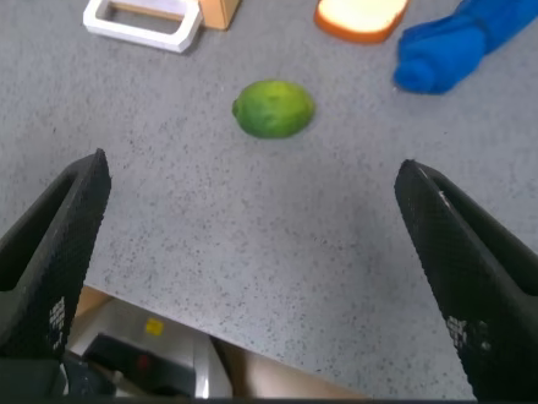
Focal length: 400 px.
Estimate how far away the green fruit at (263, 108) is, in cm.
42.5
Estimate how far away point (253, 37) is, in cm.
50.4
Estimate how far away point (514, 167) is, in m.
0.409
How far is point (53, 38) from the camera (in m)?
0.549
